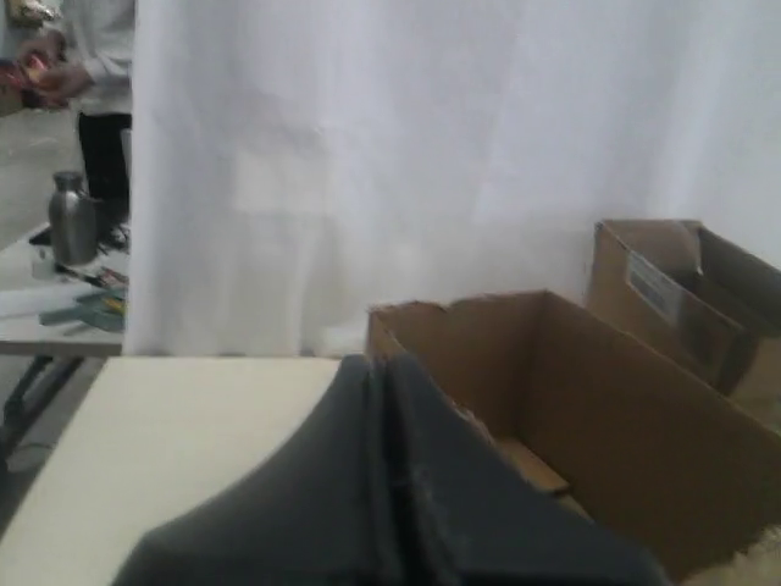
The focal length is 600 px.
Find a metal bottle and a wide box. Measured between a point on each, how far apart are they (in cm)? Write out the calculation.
Metal bottle: pixel (71, 210), depth ≈ 105.2 cm
Wide box: pixel (668, 466), depth ≈ 47.8 cm
Difference across the image ≈ 81.1 cm
Depth difference = 105.2 − 47.8 = 57.4 cm
Straight-line distance = √(difference across the image² + depth difference²) = √(81.1² + 57.4²) = 99.4 cm
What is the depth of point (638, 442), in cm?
50.7
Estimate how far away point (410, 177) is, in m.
0.726
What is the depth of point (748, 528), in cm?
41.0
